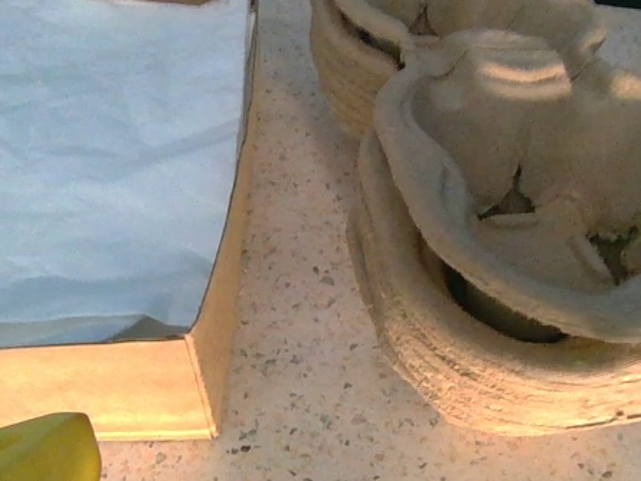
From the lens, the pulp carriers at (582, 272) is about 16.6 cm away.
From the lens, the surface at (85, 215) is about 19.1 cm away.
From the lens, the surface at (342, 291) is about 21.3 cm away.
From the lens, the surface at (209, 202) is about 19.2 cm away.
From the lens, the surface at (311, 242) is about 22.9 cm away.
